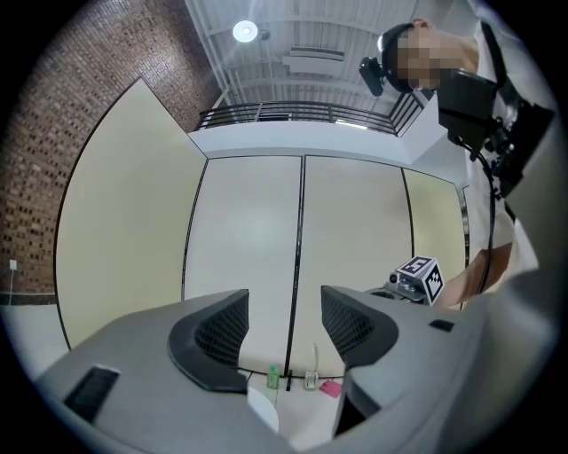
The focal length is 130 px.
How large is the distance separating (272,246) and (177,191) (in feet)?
2.586

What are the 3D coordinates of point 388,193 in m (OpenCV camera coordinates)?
(0.791, -0.236, 0.882)

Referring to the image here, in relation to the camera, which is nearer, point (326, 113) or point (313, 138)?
point (313, 138)

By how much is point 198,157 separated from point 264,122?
1496 mm

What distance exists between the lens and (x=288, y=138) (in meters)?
1.763

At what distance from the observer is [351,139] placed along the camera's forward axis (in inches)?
67.20

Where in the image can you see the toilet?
(263, 413)

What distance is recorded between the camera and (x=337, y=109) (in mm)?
2146

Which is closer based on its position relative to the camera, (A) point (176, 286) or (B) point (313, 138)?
(A) point (176, 286)

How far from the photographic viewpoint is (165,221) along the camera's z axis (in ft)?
2.321

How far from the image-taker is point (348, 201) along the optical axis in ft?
2.937

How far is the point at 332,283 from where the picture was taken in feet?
2.635

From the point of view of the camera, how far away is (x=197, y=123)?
7.426 feet

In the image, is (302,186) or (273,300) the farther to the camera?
(302,186)

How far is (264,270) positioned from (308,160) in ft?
2.901

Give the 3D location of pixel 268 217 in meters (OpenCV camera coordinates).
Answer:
(-0.124, -0.044, 0.917)

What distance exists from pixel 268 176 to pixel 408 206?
114.6 cm

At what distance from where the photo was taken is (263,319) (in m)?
0.786
